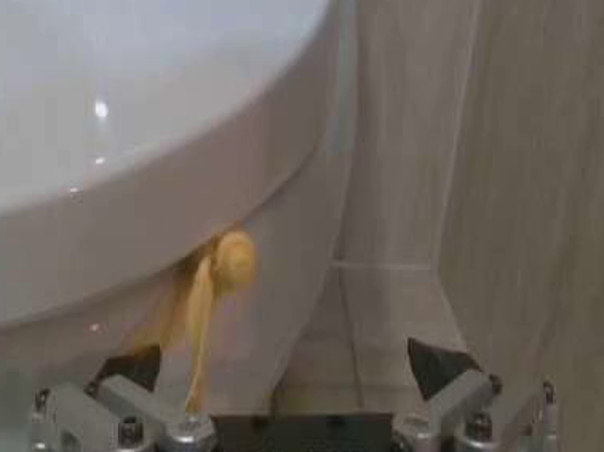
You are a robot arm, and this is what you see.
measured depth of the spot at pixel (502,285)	0.764 m
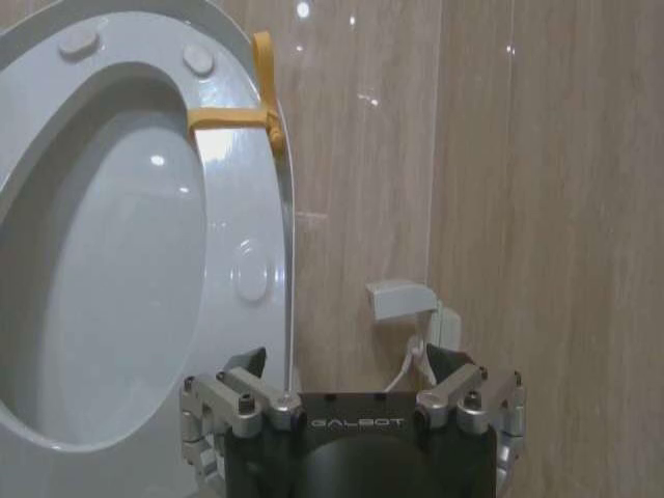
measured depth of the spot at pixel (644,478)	0.322 m
